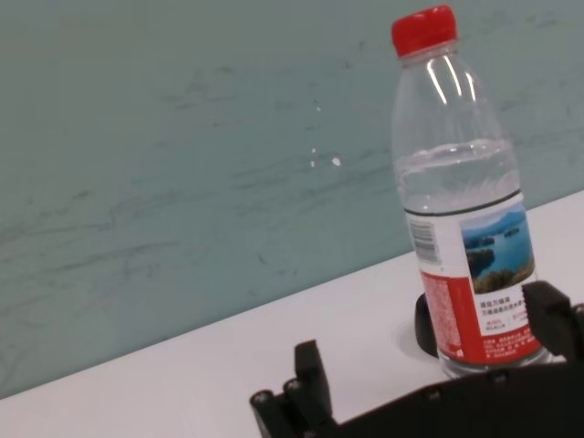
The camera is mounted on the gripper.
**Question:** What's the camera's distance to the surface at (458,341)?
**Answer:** It's about 30.8 centimetres away.

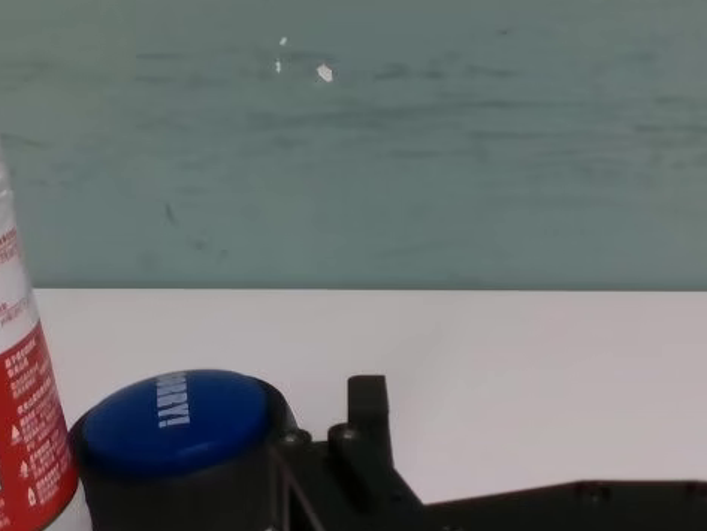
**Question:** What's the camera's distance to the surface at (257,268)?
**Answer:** It's about 53.5 centimetres away.

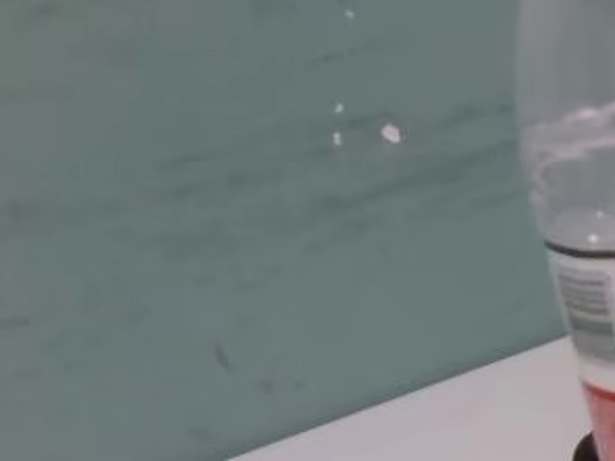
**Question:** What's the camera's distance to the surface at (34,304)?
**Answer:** It's about 54.2 centimetres away.

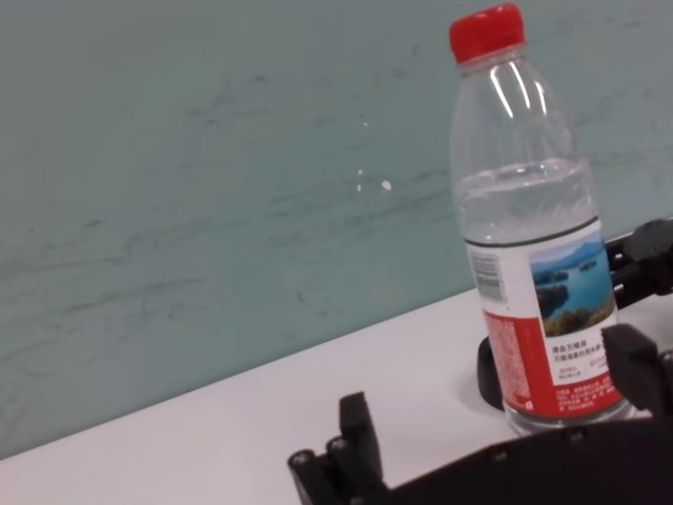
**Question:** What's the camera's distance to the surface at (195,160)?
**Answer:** It's about 52.4 centimetres away.

